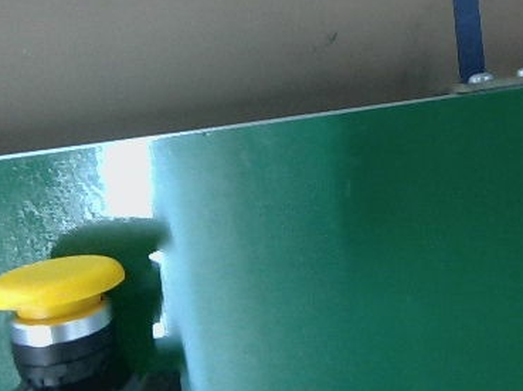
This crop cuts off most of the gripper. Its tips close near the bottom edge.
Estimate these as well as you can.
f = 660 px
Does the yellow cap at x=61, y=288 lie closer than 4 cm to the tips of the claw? no
